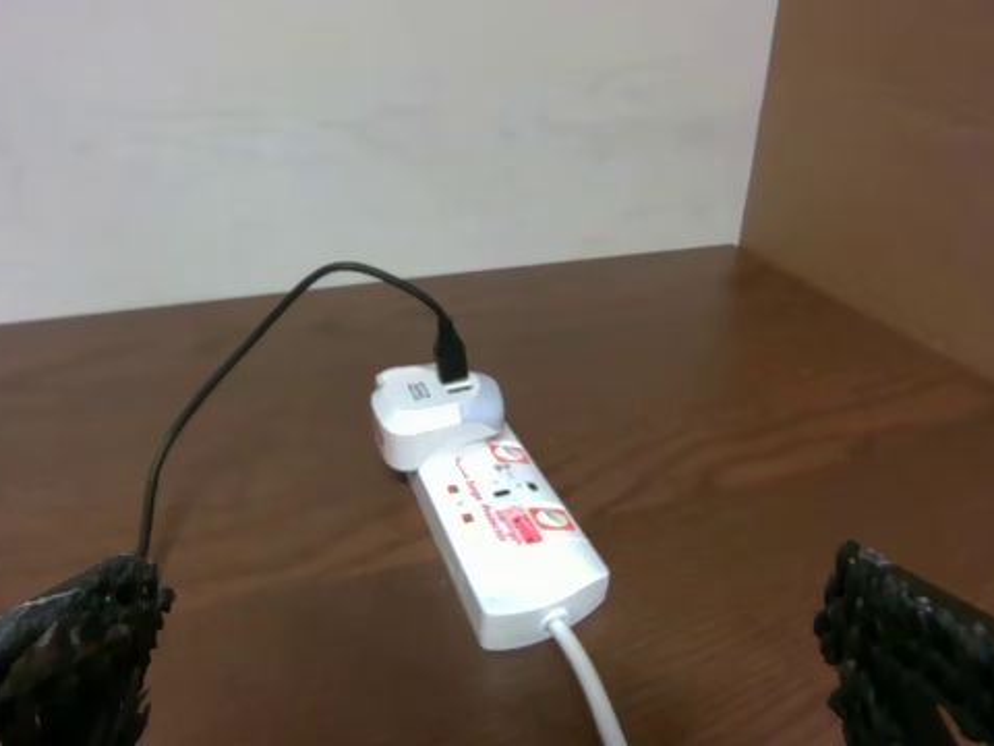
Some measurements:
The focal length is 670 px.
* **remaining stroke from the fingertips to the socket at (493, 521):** 0.186 meters
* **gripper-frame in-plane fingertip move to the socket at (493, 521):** 0.007 meters right, 0.124 meters down
